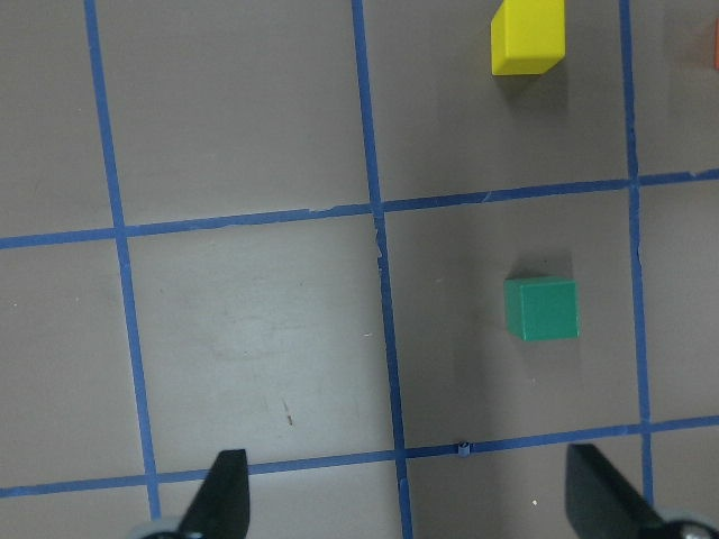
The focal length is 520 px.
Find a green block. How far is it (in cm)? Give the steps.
Position in the image: (540, 303)
Endpoints: (506, 311), (578, 306)
Span in pixels = √((578 − 506)² + (311 − 306)²) = 72 px
Actual span ≈ 6.1 cm
Distance from the camera = focal length × actual span ÷ span in pixels = 520 × 6.1 ÷ 72 = 44.1 cm
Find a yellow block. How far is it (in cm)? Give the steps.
Position in the image: (528, 27)
Endpoints: (491, 37), (564, 37)
Span in pixels = 564 − 491 = 73 px
Actual span ≈ 6.1 cm
Distance from the camera = focal length × actual span ÷ span in pixels = 520 × 6.1 ÷ 73 = 43.5 cm
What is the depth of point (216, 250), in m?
0.483
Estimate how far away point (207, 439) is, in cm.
49.7
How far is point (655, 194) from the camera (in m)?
0.487
